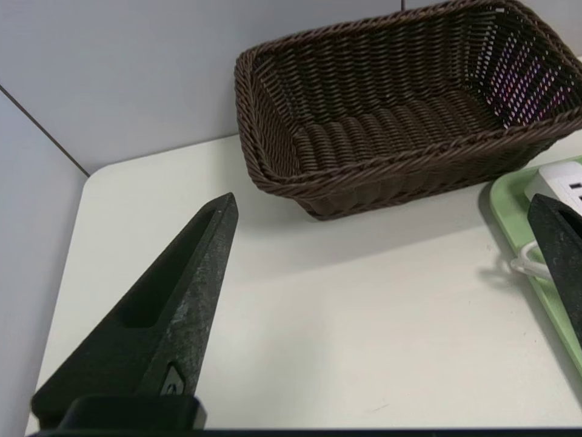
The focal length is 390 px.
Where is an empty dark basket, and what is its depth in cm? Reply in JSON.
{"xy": [412, 109], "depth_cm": 45.7}
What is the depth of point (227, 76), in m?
0.417
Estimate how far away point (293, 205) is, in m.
0.407
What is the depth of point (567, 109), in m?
0.339
